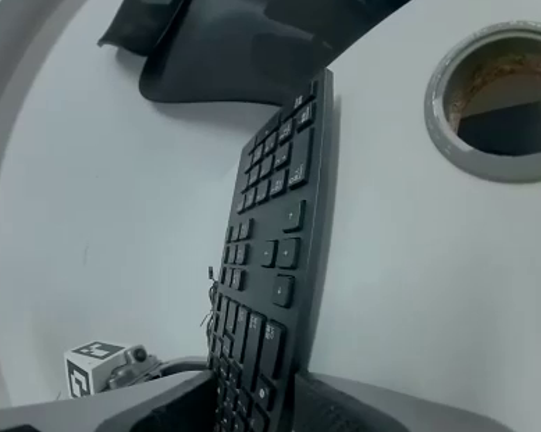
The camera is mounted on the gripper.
- How long would a straight line from pixel x=88, y=186 to pixel x=74, y=249 be (inches)?
- 6 in
- Estimate the camera's range to pixel x=88, y=186. Give it in inches.
- 16 in
- depth of pixel x=157, y=341
Give it in inches.
- 17 in
- depth from camera for pixel x=113, y=321
Give it in inches.
- 16 in
- How much distance separates the camera from pixel x=74, y=249 (inches)?
- 15 in
- Judge whether pixel x=89, y=379 lies more than 2 in away from the camera. Answer yes or no.
- Yes
- How far is it from pixel x=113, y=321 over to pixel x=89, y=379 (inches)?
- 15 in
